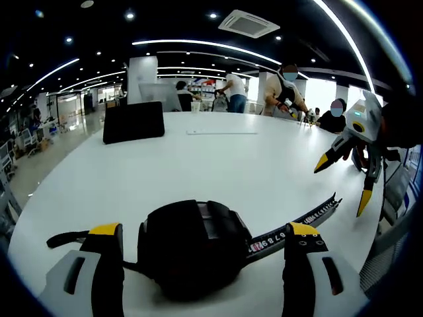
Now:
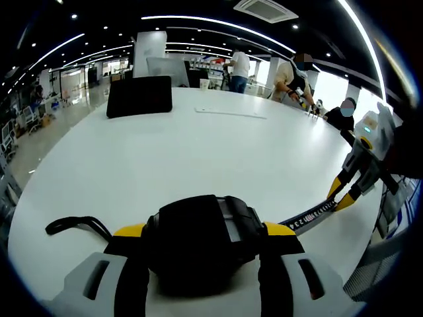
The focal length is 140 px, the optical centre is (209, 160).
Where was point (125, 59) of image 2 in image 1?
[119, 86]
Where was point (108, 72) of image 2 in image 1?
[103, 99]
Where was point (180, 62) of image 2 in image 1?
[171, 87]
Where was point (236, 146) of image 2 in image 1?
[228, 163]
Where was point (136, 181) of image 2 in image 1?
[131, 201]
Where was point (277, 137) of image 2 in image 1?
[270, 149]
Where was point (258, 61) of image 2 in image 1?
[247, 78]
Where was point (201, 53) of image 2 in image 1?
[192, 76]
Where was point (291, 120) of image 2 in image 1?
[283, 131]
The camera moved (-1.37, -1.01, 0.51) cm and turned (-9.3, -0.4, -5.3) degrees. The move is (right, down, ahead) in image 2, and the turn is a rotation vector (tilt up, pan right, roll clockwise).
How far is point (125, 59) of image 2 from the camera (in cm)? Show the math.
Same point in image 1: (119, 86)
Lens distortion: too large to triangulate
Depth ≈ 354.8 cm
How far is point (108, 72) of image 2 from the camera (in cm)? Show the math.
Same point in image 1: (103, 99)
Lens distortion: too large to triangulate
Depth ≈ 359.0 cm
